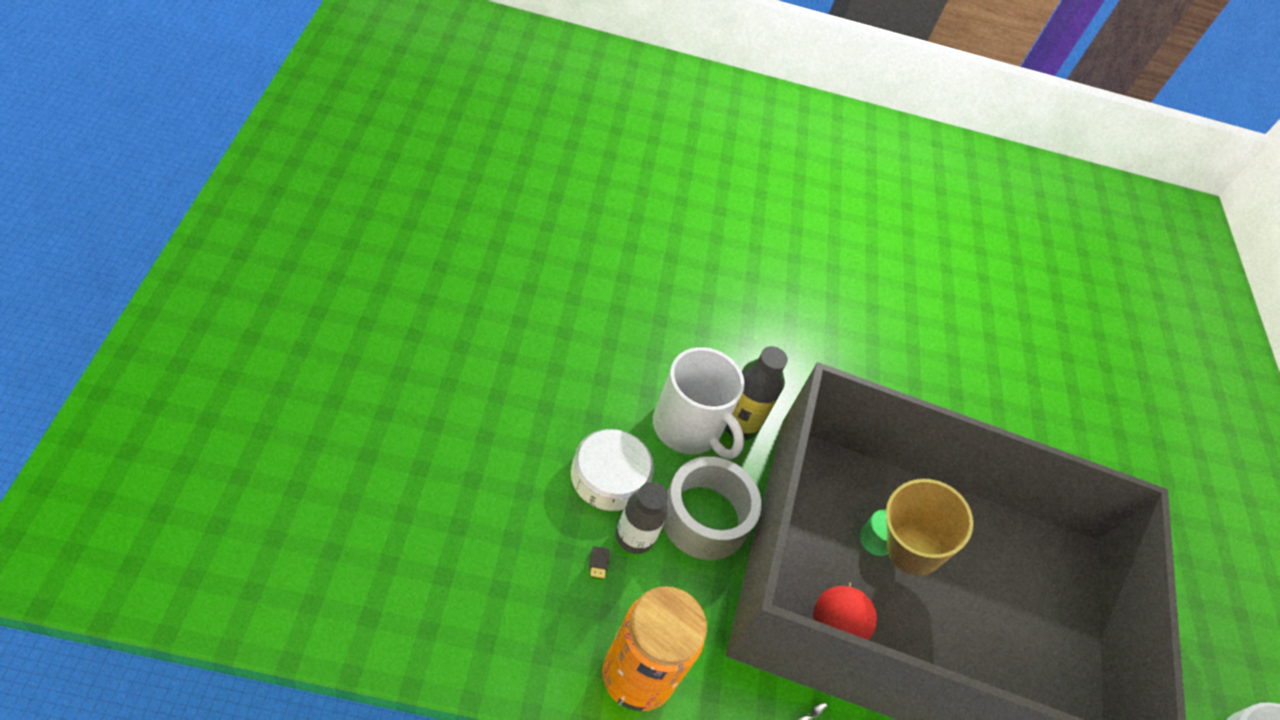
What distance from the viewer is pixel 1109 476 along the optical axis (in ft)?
3.377

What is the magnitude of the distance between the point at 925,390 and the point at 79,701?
1.342m

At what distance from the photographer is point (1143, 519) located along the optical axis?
1.040 metres

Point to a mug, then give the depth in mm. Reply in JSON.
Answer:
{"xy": [705, 388], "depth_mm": 1102}

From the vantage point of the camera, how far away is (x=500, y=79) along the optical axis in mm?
1397

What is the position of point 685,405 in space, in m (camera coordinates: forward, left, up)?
(1.012, -0.048, -0.048)

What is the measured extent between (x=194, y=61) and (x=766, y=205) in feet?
5.599

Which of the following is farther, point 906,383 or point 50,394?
point 50,394

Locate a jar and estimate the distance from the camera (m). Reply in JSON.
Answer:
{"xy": [654, 648], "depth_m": 0.793}

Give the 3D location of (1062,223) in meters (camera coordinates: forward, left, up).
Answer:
(1.463, -0.645, 0.208)

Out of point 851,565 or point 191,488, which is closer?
point 191,488

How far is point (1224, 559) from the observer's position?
1141mm

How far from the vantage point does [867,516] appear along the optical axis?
1.072 meters

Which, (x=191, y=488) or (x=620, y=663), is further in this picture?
(x=191, y=488)

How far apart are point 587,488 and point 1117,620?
58.1 centimetres

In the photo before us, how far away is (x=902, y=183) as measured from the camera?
144.2cm

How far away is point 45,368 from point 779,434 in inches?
56.90

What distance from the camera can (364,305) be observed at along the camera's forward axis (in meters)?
1.108

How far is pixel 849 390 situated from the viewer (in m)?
1.045
